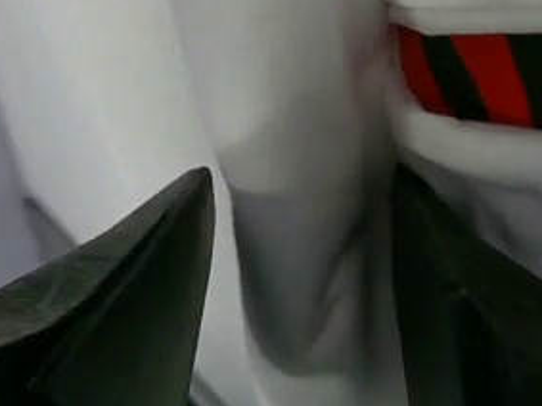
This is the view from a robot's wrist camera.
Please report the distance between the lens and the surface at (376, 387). 6.5 inches
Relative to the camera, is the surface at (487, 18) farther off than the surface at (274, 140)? no
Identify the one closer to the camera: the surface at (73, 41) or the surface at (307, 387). the surface at (307, 387)
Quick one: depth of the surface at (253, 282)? 6.1 inches
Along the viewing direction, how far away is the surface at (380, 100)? 5.6 inches
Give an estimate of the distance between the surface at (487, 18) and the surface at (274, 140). 1.8 inches
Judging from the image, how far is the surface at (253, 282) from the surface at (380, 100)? 1.8 inches
